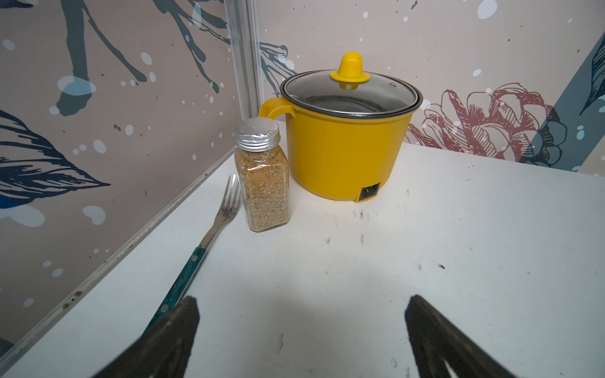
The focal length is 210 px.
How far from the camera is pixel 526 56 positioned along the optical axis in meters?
0.330

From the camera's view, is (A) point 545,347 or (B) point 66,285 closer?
(A) point 545,347

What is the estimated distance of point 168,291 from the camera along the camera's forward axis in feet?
0.637

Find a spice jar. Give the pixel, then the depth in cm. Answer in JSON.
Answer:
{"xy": [263, 177], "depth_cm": 20.6}

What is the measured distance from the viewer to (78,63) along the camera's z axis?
0.705 ft

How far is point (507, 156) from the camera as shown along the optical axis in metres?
0.406

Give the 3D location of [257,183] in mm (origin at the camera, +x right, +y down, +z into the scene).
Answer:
(-43, -1, 208)

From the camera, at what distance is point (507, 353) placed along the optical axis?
170 millimetres

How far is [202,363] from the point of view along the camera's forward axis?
0.163 meters

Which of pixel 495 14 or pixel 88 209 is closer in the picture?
pixel 88 209

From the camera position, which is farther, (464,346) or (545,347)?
(545,347)

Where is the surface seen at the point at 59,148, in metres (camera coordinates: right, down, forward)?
(-0.244, -0.034, 0.213)

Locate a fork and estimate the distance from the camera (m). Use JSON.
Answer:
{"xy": [210, 235], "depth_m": 0.246}

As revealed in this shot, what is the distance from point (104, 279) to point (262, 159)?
0.628 ft

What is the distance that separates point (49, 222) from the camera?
8.53 inches

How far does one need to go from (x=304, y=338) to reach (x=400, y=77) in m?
0.420

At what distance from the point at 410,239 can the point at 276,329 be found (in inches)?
6.88

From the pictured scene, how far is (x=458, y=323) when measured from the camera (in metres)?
0.185

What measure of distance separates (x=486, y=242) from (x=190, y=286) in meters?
0.330
